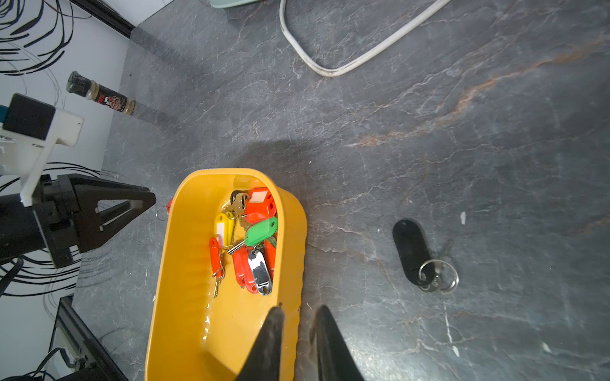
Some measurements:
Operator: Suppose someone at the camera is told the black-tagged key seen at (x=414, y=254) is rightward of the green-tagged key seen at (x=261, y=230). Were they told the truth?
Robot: yes
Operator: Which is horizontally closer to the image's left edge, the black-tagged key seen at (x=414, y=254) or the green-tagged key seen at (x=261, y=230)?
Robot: the green-tagged key
